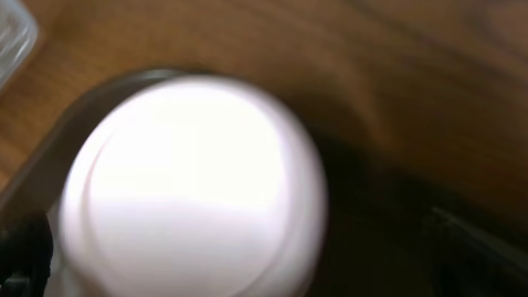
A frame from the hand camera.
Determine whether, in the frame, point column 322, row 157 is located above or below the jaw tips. above
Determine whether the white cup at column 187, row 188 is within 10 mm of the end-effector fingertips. no
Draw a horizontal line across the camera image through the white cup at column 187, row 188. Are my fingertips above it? no
